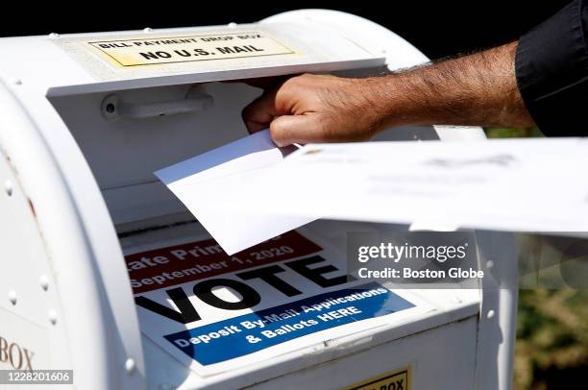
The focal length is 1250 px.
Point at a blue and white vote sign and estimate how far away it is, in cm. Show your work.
Position in the image: (253, 301)
Endpoints: (137, 301), (420, 304)
Size in pixels = sqrt((420 - 137)^2 + (304 - 301)^2) = 283 px
Physical size ≈ 27.3 cm
Depth = focal length * physical size / size in pixels = 1250 * 27.3 / 283 = 120.6 cm
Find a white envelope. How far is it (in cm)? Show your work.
Position in the image: (230, 180)
Endpoints: (185, 160), (289, 230)
Size in pixels = sqrt((289 - 185)^2 + (230 - 160)^2) = 125 px
Physical size ≈ 11.7 cm
Depth = focal length * physical size / size in pixels = 1250 * 11.7 / 125 = 117.0 cm
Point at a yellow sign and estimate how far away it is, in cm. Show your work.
Position in the image: (187, 49)
Endpoints: (87, 43), (289, 49)
Size in pixels = sqrt((289 - 87)^2 + (49 - 43)^2) = 202 px
Physical size ≈ 20.0 cm
Depth = focal length * physical size / size in pixels = 1250 * 20.0 / 202 = 123.8 cm
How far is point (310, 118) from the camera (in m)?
1.206
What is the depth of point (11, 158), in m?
1.049
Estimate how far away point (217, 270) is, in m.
1.253
